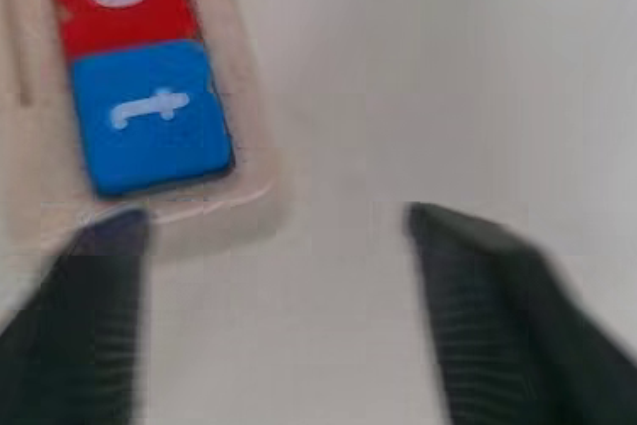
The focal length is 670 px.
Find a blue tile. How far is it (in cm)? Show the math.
Position in the image: (153, 131)
Endpoints: (82, 130), (218, 100)
Span in pixels = √((218 - 82)² + (130 - 100)²) = 139 px
Real span ≈ 2.8 cm
Distance = focal length × real span / span in pixels = 670 × 2.8 / 139 = 13.5 cm
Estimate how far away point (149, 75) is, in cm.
13.9
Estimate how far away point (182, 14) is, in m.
0.146
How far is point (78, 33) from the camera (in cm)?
14.1
